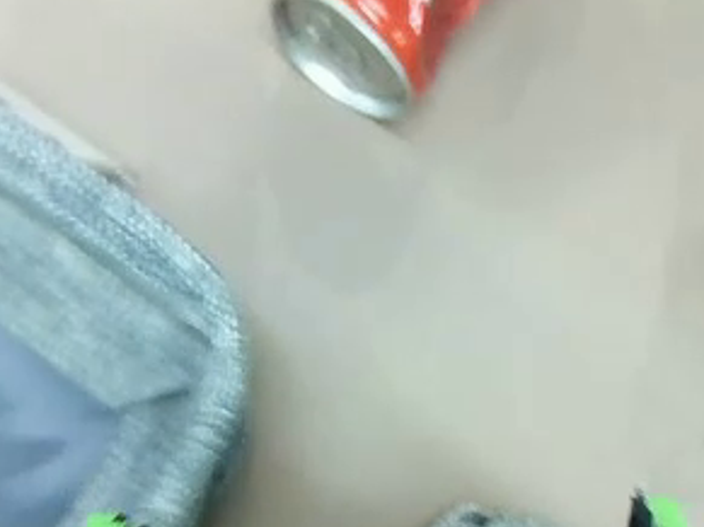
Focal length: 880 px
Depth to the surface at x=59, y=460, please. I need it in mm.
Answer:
249 mm
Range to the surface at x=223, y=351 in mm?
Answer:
171 mm
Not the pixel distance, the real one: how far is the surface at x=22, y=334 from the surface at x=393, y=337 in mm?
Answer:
114 mm
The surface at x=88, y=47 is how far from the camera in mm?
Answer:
279 mm
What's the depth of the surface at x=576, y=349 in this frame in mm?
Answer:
281 mm
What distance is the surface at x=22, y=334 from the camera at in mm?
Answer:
253 mm
